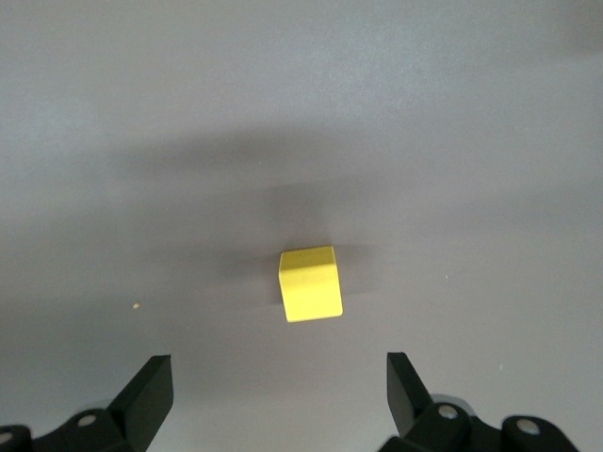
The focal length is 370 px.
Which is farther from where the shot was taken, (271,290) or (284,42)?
(271,290)

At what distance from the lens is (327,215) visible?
0.341 metres

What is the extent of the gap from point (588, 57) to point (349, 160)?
21.2cm

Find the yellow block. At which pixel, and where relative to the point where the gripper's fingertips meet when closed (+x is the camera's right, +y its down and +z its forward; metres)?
(310,282), offset (0.017, -0.013, 0.147)

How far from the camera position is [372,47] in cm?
29.6

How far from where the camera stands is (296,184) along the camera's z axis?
0.332 meters

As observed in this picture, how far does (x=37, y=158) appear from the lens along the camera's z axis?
0.324 meters

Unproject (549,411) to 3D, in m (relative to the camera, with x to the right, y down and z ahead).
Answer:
(0.280, 0.210, 0.410)

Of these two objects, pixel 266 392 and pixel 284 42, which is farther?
pixel 266 392

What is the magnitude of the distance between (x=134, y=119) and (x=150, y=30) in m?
0.073

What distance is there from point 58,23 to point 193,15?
109 mm

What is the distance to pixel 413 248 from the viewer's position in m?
0.350

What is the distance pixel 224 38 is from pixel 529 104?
0.862ft

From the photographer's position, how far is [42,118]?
31.3cm

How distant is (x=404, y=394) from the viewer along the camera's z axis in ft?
0.396

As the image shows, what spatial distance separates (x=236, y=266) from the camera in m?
0.357

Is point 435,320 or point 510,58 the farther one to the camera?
point 435,320

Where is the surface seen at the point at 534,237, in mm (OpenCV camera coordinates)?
(221, 10, 346)
